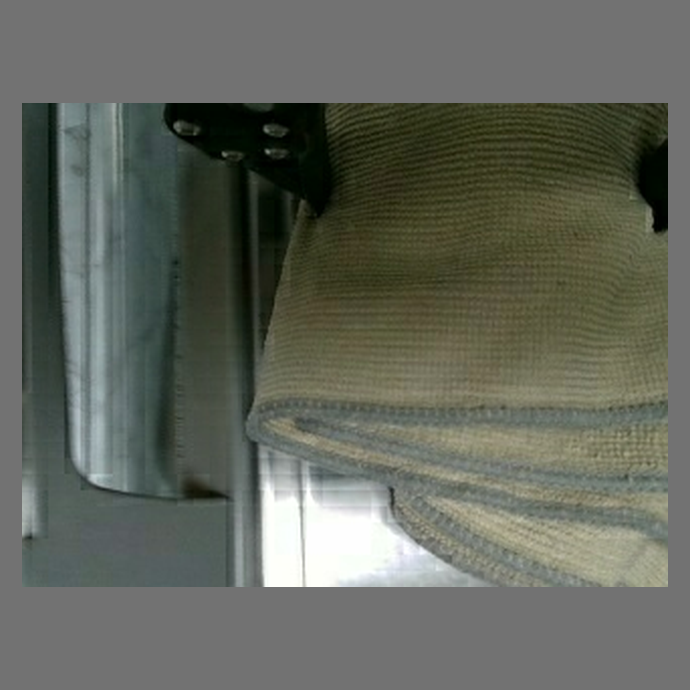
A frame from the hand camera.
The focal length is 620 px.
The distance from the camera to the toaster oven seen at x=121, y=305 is 30.7 cm.
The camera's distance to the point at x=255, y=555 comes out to 16.0 cm.
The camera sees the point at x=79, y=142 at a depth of 32.1 cm.
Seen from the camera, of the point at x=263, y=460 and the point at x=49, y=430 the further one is the point at x=263, y=460.
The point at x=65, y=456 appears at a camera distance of 13.5 cm.
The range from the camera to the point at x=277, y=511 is 16.3 cm.
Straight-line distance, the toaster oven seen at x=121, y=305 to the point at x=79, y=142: 9.0 cm.
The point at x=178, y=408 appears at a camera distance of 18.0 cm.
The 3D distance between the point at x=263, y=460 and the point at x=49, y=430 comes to 5.3 cm.
